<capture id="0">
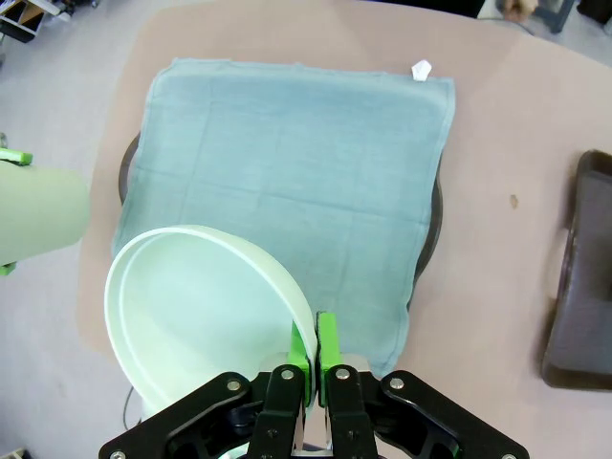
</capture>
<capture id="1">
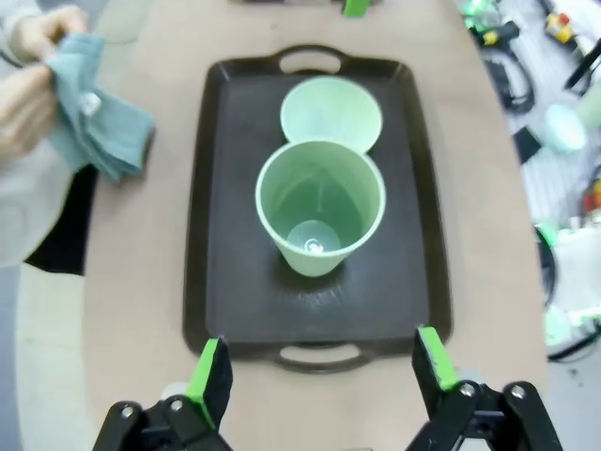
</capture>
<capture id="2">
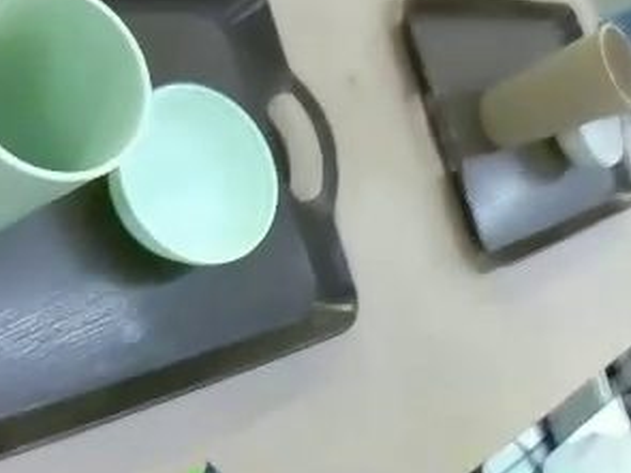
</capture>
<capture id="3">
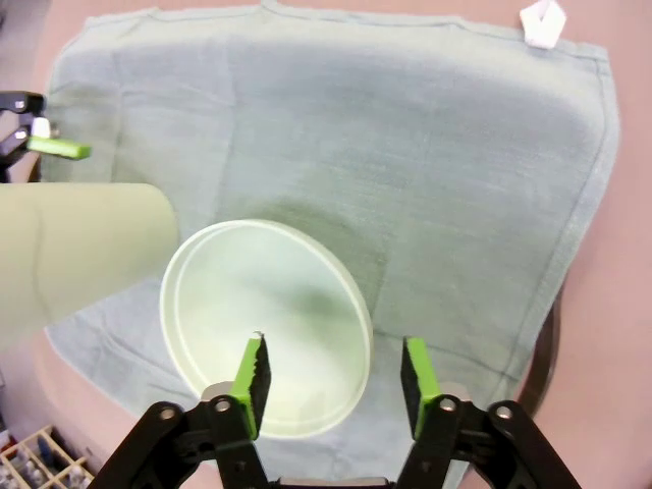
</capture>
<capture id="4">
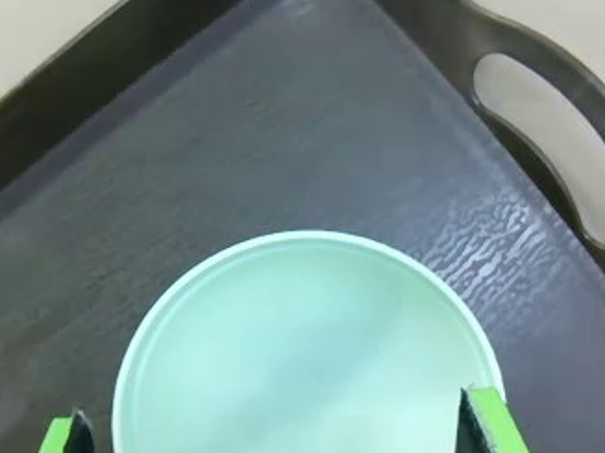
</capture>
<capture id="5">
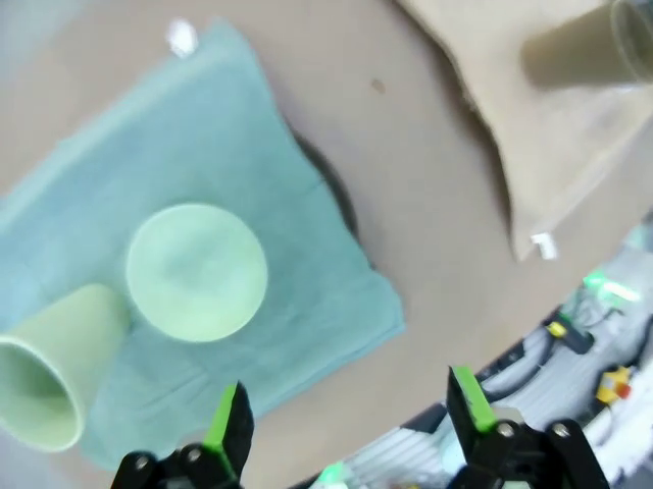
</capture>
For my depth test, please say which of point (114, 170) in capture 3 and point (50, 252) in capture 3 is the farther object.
Point (114, 170) in capture 3
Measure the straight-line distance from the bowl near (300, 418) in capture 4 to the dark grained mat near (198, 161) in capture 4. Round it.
4 inches
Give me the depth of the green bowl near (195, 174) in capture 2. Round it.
19 inches
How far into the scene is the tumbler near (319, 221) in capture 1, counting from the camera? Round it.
15 inches
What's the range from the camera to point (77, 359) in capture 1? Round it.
45 inches
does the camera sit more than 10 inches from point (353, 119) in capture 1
Yes
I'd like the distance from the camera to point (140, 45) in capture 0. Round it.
19 inches
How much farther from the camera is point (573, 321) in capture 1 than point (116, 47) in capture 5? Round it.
8 inches
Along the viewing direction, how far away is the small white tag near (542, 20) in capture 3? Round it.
5 inches
